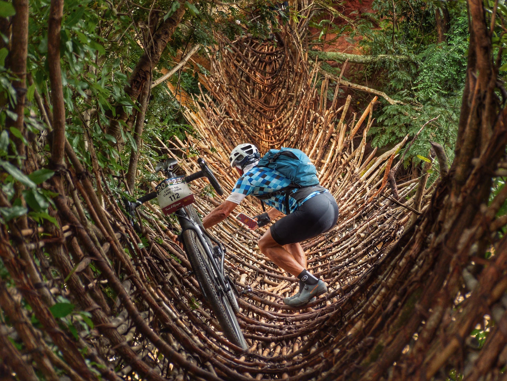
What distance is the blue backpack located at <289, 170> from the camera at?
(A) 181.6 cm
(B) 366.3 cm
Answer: B
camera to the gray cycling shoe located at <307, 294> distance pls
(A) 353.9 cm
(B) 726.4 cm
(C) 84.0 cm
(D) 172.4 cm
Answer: A
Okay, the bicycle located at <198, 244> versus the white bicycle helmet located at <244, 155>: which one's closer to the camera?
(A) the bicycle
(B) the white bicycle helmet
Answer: A
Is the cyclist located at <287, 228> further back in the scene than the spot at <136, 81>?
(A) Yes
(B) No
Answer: A
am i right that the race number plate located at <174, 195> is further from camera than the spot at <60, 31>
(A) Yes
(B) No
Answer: A
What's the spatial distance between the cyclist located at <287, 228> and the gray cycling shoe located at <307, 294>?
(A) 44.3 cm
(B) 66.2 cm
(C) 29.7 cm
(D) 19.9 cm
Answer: A
